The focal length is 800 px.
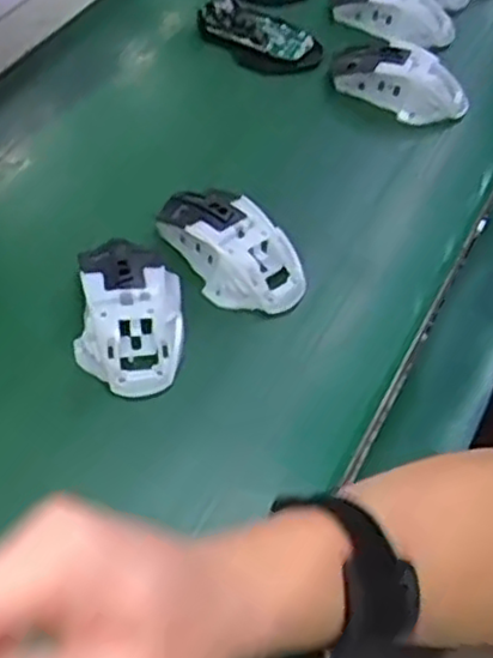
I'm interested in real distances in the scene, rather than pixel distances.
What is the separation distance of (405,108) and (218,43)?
0.173m

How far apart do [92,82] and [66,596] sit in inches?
45.99

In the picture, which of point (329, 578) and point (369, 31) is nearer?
point (329, 578)

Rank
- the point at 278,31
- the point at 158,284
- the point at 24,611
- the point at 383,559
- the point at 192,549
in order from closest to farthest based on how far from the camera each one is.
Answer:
1. the point at 24,611
2. the point at 192,549
3. the point at 383,559
4. the point at 158,284
5. the point at 278,31

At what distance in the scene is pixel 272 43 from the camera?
696 millimetres

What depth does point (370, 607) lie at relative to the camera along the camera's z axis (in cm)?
33.6

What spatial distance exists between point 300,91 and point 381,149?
3.39 inches

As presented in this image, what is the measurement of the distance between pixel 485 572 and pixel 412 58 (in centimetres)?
42.0

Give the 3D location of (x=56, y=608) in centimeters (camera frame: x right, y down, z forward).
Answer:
(-6.2, 9.0, 25.5)

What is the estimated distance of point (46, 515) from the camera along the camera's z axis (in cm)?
27.3

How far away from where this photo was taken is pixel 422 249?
766mm

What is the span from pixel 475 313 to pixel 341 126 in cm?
23.7

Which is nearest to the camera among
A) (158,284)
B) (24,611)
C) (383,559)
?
(24,611)

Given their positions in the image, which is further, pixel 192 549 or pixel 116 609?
pixel 192 549

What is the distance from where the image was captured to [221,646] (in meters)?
0.281

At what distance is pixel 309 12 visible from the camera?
2.351ft

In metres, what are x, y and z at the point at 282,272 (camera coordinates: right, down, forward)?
(0.023, -0.037, 0.527)

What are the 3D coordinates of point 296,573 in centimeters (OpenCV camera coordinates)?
(1.9, 9.5, 31.2)

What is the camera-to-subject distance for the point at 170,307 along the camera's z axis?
0.484 meters

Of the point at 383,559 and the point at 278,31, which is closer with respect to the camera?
the point at 383,559

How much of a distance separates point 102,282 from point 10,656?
0.270 meters

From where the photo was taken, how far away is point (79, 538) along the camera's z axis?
0.270 meters

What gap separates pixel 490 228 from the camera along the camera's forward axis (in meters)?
0.589
